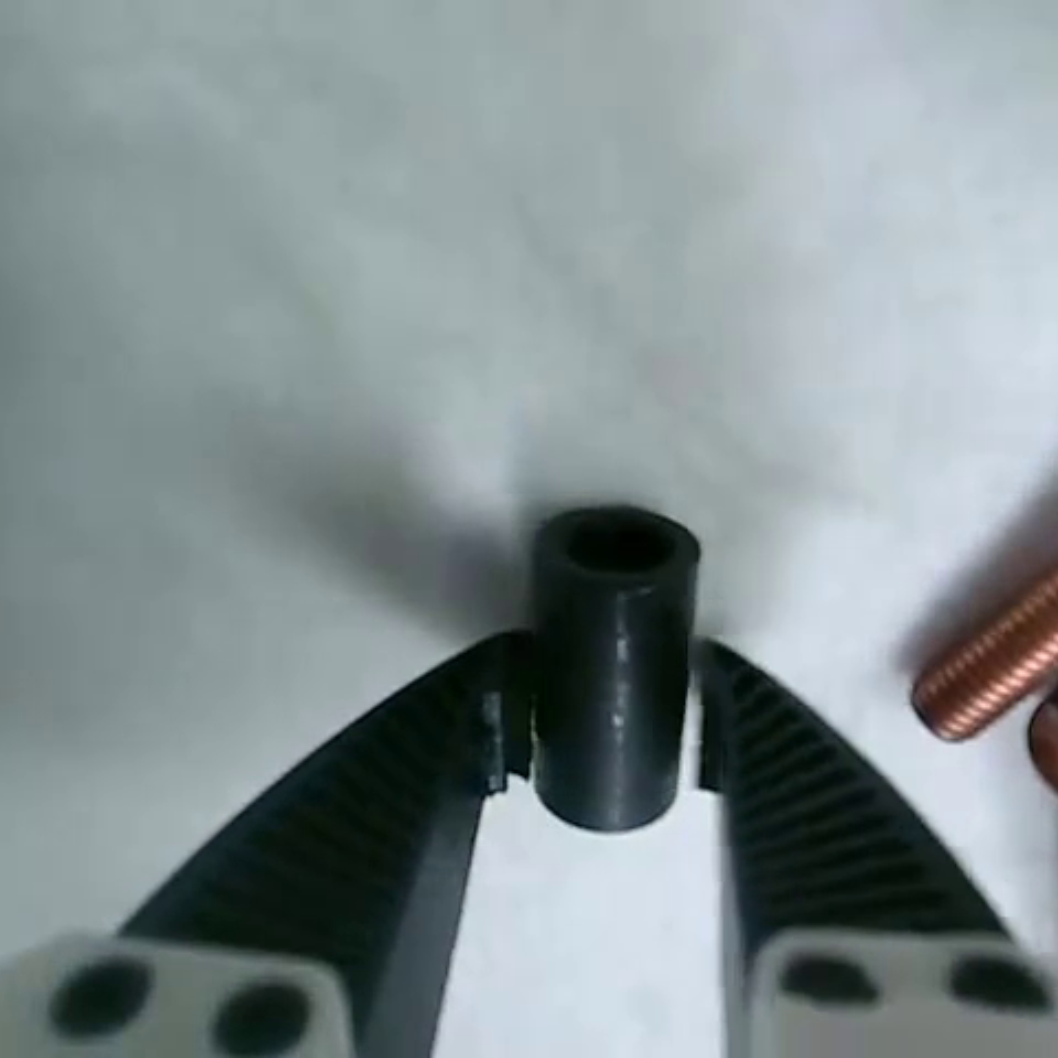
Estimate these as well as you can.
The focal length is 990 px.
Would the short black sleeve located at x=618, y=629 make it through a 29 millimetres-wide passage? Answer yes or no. Yes.
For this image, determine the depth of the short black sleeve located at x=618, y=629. Approx. 11.1 centimetres.
